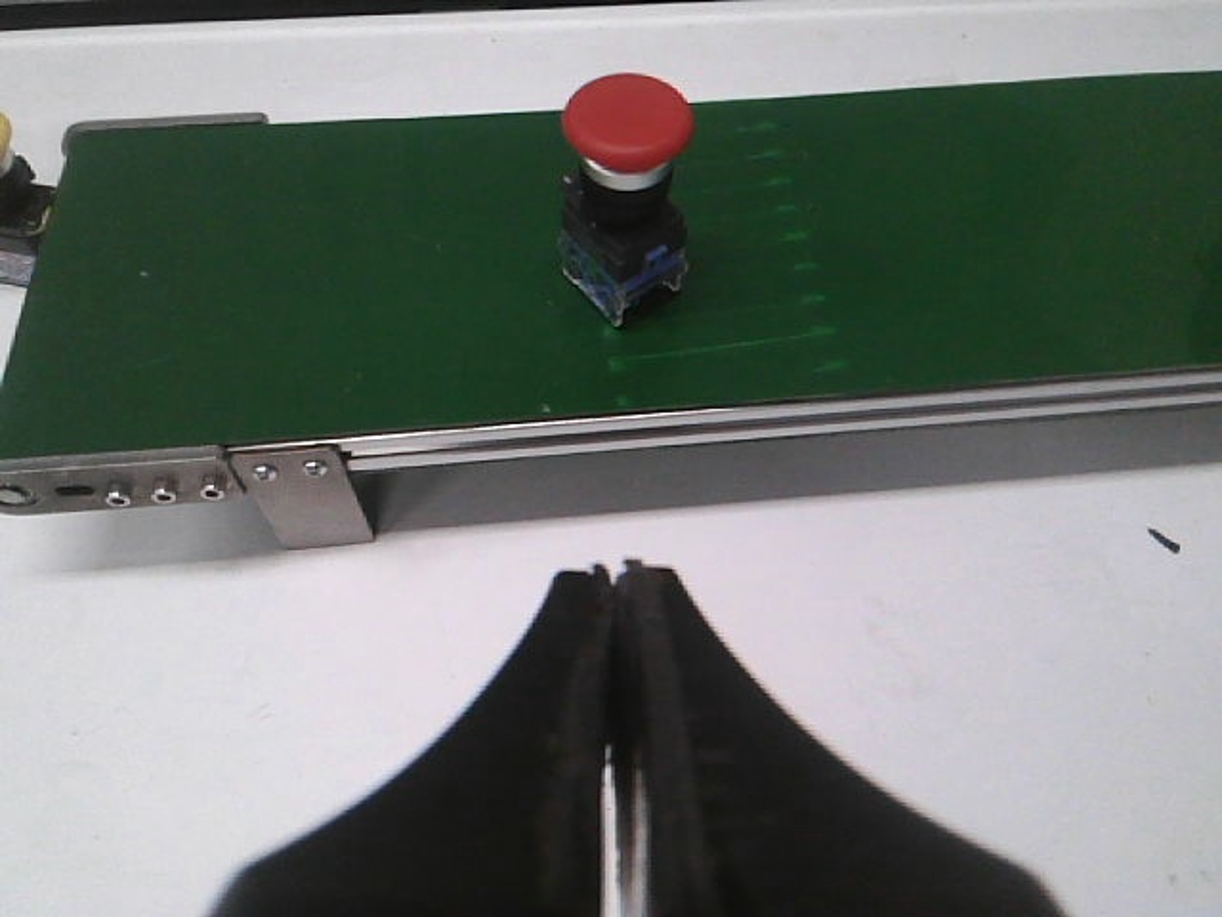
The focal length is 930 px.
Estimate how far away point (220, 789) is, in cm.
30.5
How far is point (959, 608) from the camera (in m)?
0.34
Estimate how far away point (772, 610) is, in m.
0.34
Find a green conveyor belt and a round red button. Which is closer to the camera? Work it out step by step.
Green conveyor belt: pixel (281, 281), depth: about 33.3 cm
Round red button: pixel (631, 123), depth: about 27.3 cm
Compare the depths: 27.3 < 33.3
Closer to the camera: round red button
